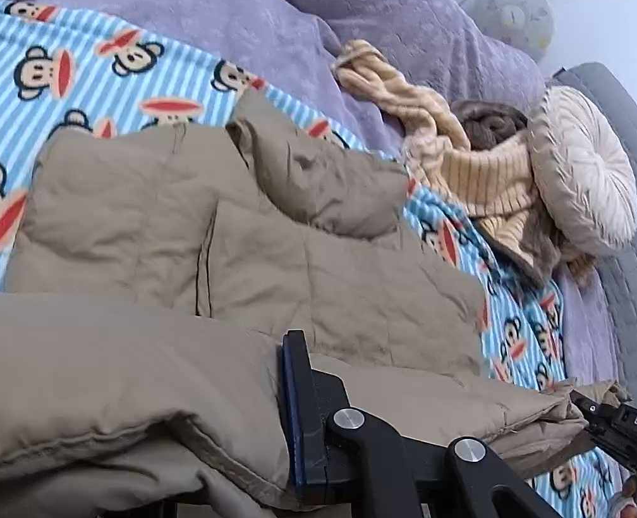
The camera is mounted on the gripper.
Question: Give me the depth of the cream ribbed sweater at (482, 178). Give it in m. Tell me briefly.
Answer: The cream ribbed sweater at (482, 178) sits 0.667 meters from the camera.

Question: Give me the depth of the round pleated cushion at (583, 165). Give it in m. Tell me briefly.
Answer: The round pleated cushion at (583, 165) sits 0.605 meters from the camera.

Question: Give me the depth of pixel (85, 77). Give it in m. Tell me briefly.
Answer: Pixel (85, 77) sits 0.328 meters from the camera.

